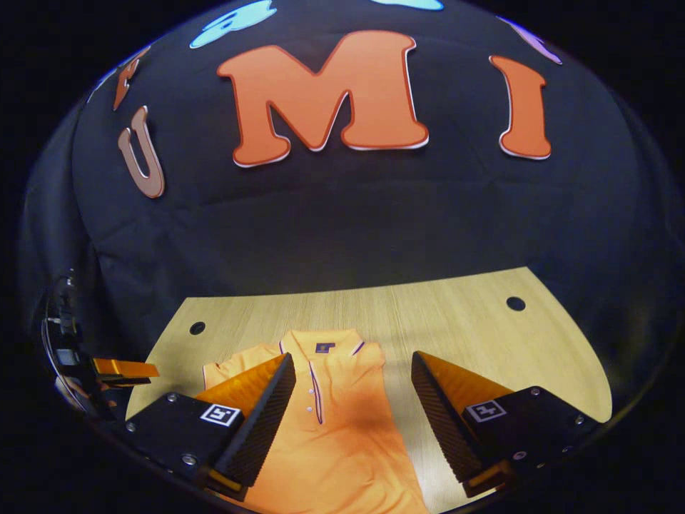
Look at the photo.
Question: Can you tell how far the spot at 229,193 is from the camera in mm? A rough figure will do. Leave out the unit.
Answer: 431

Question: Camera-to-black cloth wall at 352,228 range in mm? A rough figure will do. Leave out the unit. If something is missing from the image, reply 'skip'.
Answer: 482

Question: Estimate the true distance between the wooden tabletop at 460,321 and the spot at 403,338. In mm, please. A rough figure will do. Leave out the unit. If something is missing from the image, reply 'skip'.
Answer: 137

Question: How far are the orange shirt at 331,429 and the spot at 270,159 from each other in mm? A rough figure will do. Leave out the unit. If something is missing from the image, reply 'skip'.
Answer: 545

